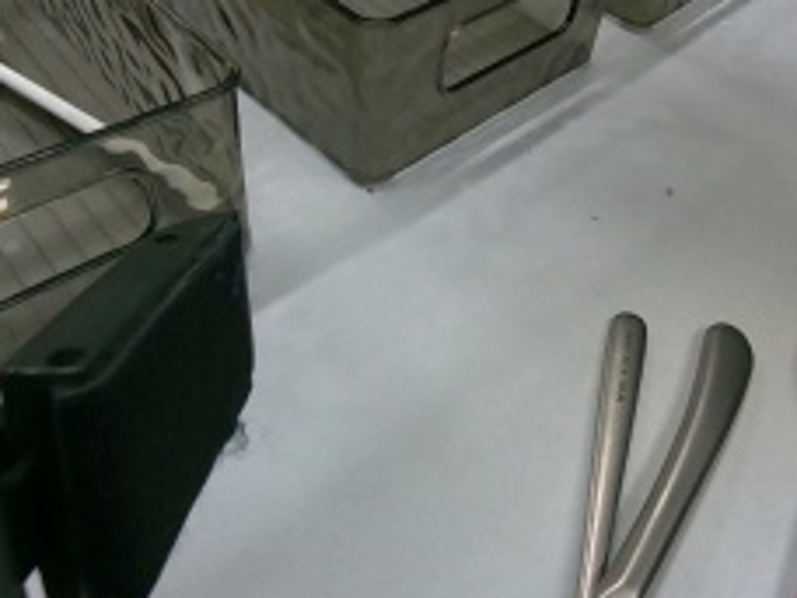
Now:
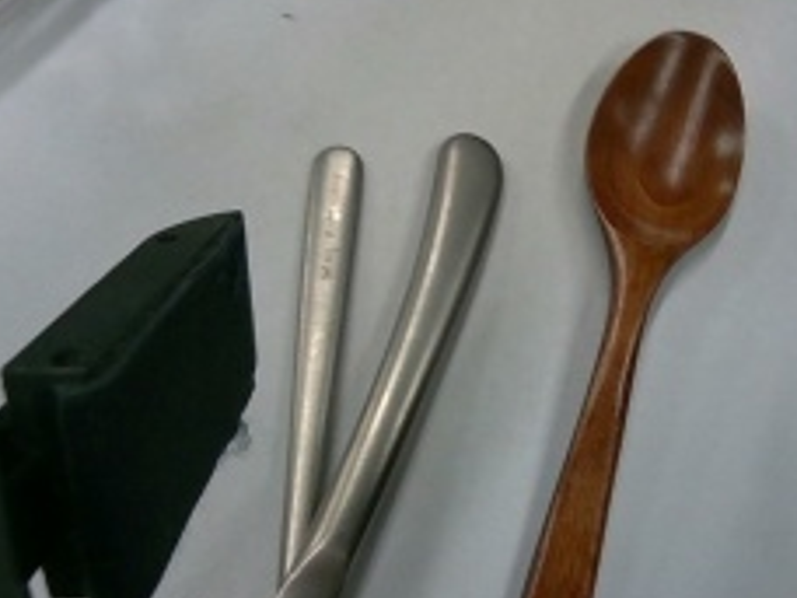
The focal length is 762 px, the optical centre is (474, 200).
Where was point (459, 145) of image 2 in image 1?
[719, 329]
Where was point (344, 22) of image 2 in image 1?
[635, 229]
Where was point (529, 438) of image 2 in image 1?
[771, 563]
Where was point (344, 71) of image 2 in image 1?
[634, 262]
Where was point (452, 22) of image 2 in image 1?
[715, 245]
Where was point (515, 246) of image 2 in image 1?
[761, 414]
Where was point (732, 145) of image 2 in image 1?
out of view
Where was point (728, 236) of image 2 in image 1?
out of view
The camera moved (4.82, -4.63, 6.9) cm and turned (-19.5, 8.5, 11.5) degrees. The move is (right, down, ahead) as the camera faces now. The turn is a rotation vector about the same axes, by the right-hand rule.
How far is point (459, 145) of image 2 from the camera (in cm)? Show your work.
Match in image 1: (719, 329)
Lens distortion: small
With the camera's turn undone = (719, 329) rotated by (19.5, -8.5, -11.5) degrees = (595, 29)
Shift in x = 595 - 459 = 136 px
Pixels from centre = 595 - 474 = 121 px
Depth = (focal length × move right - pixels from centre × move ahead) / shift = (762 × 4.82 - 121 × 6.9) / 136 = (3672.84 - 834.9) / 136 = 2837.94 / 136 = 20.9 cm
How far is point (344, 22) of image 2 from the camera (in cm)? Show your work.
Match in image 1: (635, 229)
Lens distortion: small
With the camera's turn undone = (635, 229) rotated by (19.5, -8.5, -11.5) degrees = (500, -57)
Shift in x = 500 - 344 = 156 px
Pixels from centre = 500 - 474 = 26 px
Depth = (focal length × move right - pixels from centre × move ahead) / shift = (762 × 4.82 - 26 × 6.9) / 156 = (3672.84 - 179.4) / 156 = 3493.44 / 156 = 22.4 cm
